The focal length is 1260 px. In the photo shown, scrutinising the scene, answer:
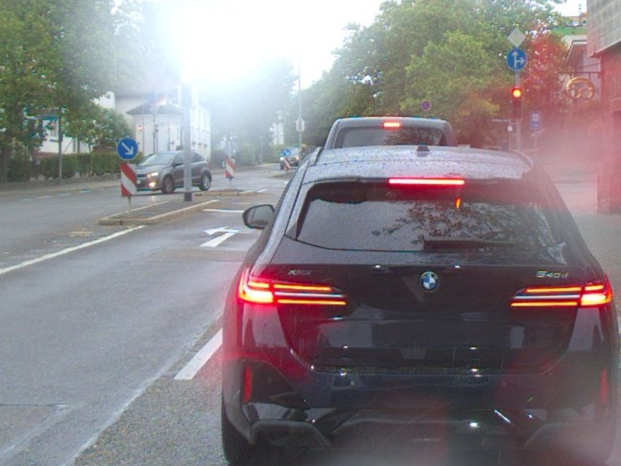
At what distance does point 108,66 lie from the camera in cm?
5693

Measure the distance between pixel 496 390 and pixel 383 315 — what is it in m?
0.57

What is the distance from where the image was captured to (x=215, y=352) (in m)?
5.38

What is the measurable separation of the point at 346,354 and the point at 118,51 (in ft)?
186

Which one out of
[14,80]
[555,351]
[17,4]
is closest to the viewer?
[555,351]

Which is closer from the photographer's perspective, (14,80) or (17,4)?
(14,80)

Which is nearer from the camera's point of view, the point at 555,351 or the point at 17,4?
the point at 555,351

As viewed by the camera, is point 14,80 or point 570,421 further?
point 14,80

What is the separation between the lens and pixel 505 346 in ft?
17.2

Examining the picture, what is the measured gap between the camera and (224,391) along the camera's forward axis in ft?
17.6

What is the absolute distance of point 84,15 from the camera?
5967 centimetres

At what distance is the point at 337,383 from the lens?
532 centimetres

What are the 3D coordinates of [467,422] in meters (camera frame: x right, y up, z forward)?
(0.65, -0.75, 5.23)

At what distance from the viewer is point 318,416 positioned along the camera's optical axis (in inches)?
210

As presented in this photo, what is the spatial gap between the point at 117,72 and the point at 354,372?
53.8 m

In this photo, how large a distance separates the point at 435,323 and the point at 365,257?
0.40 m

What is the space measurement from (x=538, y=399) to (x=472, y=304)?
18.5 inches

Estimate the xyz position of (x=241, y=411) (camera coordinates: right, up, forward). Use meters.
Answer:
(-0.28, -0.70, 5.34)

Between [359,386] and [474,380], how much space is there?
19.1 inches

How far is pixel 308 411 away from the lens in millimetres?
5348

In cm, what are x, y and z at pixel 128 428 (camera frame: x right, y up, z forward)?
(-74, -76, 531)

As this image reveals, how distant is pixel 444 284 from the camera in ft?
17.3

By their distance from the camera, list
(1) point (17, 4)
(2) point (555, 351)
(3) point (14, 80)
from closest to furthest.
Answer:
(2) point (555, 351), (3) point (14, 80), (1) point (17, 4)
